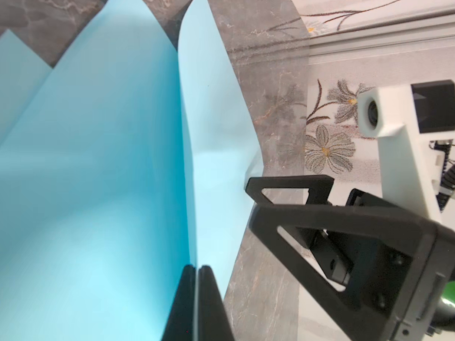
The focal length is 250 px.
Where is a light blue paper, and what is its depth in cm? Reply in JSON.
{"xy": [223, 152], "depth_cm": 20.1}
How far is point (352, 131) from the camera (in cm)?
51.0
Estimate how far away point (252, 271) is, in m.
0.276
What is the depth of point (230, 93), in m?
0.208
